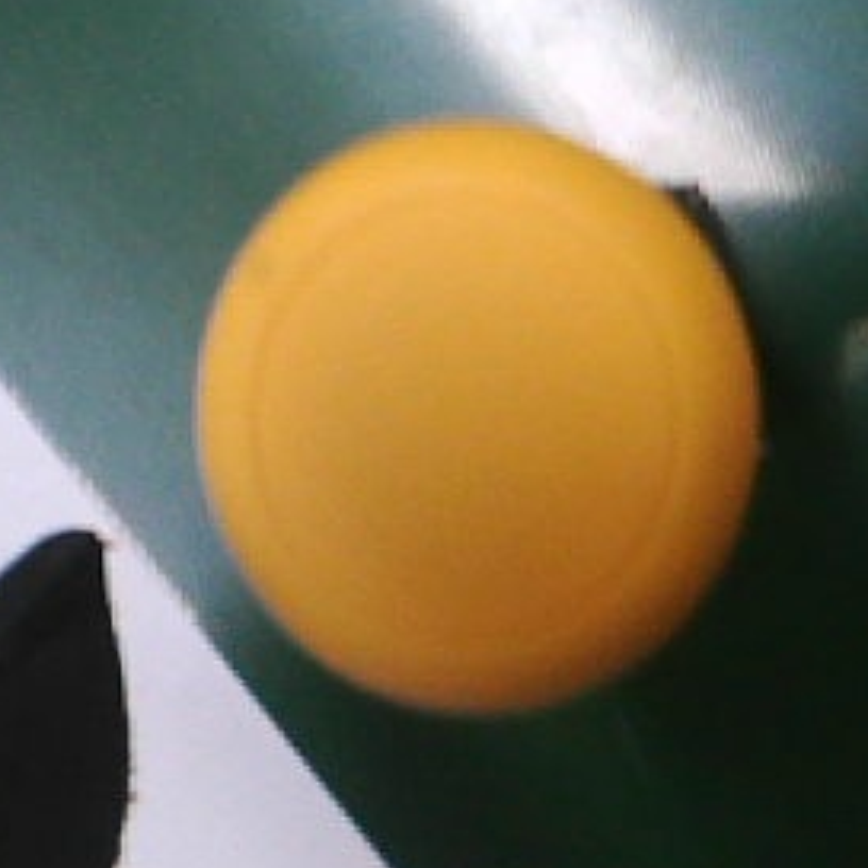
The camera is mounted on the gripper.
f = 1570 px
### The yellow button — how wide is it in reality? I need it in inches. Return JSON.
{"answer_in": 1.7}

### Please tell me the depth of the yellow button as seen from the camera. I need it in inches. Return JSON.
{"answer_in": 4.6}

